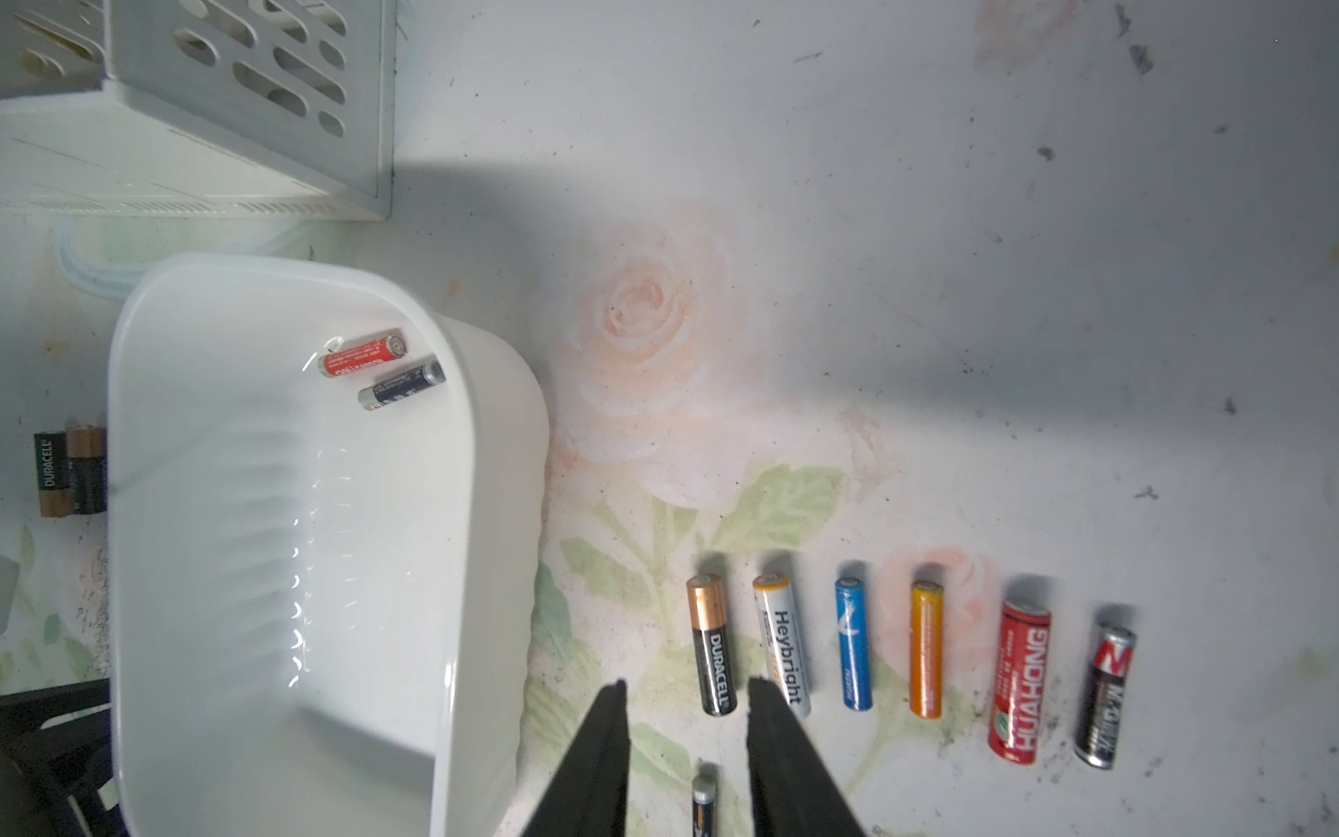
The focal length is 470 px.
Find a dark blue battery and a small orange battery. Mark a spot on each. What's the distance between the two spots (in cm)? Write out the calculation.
Dark blue battery: pixel (853, 635), depth ≈ 16.8 cm
Small orange battery: pixel (927, 594), depth ≈ 16.2 cm
Difference across the image ≈ 2.8 cm
Depth difference = 16.8 − 16.2 = 0.6 cm
Total distance = √(difference across the image² + depth difference²) = √(2.8² + 0.6²) = 2.9 cm
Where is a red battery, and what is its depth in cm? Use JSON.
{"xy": [383, 350], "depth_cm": 21.3}
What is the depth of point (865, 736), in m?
0.178
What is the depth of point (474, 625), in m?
0.151
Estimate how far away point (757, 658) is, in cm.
18.7
